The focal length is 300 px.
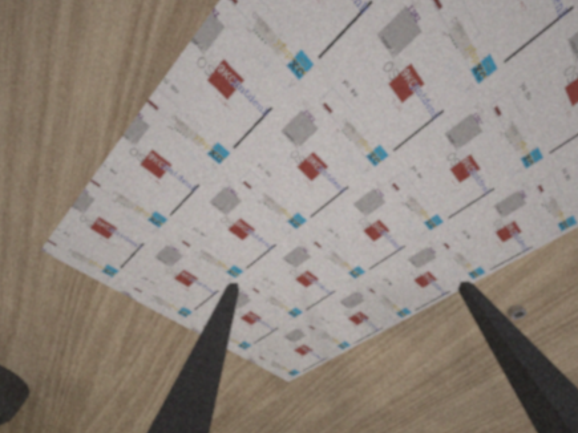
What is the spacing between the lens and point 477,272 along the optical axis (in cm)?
18.9

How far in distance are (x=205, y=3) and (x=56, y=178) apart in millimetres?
114

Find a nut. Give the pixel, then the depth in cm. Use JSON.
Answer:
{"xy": [517, 311], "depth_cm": 20.1}

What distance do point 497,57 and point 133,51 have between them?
151 mm

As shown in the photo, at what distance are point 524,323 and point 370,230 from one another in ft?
0.507

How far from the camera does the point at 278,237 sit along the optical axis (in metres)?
0.176

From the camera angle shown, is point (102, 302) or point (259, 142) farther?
point (102, 302)

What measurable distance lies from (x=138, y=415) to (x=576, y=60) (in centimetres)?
41.5

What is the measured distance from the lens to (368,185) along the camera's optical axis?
0.514 feet

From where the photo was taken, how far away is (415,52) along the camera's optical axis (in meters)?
0.124

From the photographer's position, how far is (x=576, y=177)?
0.498ft

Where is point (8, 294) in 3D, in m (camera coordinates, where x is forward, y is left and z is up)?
(0.205, 0.187, -0.052)

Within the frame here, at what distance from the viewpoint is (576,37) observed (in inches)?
4.71

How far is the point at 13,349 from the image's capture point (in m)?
0.239

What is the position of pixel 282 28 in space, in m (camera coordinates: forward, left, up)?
(0.121, 0.002, 0.074)

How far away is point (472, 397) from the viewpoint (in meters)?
0.275
